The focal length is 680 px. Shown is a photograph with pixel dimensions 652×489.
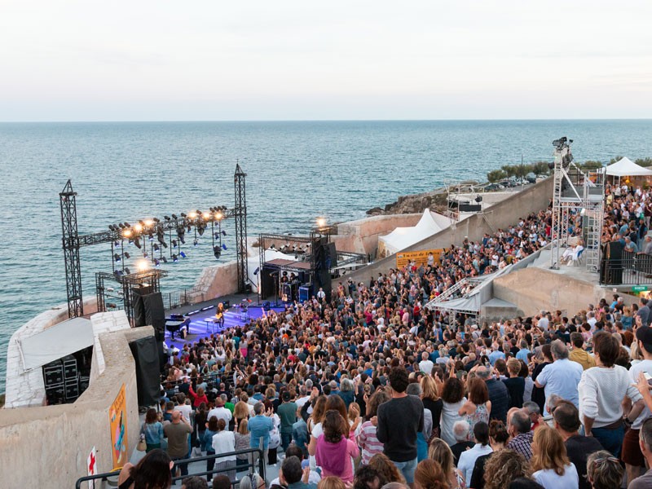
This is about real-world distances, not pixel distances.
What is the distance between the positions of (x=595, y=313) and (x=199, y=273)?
120 feet

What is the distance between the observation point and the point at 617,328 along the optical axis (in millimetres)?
9773

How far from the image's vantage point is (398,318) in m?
17.7

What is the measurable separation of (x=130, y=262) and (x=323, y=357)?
134 ft

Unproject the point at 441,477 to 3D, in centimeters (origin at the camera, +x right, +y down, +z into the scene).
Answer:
(75, 152, 442)

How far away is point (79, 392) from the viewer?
56.9 ft

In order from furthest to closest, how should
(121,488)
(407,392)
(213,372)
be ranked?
1. (213,372)
2. (407,392)
3. (121,488)

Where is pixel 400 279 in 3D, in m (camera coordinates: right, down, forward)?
(2.51, 1.17, 22.77)

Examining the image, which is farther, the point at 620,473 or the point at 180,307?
the point at 180,307

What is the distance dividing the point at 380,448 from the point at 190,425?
391cm

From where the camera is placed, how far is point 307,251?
32719 mm

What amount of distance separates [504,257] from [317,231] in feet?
22.0

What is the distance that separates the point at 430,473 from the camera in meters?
4.41

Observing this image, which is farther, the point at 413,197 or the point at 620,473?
the point at 413,197

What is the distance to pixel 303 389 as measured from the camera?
9547mm

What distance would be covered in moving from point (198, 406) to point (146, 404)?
1.32m

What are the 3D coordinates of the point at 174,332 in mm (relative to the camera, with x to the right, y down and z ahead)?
(-5068, 2937, 22656)

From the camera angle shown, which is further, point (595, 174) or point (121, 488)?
point (595, 174)

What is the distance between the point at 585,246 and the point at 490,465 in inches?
639

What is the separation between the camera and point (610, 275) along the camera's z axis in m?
16.4

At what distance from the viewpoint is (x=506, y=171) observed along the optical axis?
65375 millimetres

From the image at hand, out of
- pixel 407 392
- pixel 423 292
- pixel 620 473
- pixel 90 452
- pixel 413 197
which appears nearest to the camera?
pixel 620 473

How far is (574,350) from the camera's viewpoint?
739cm
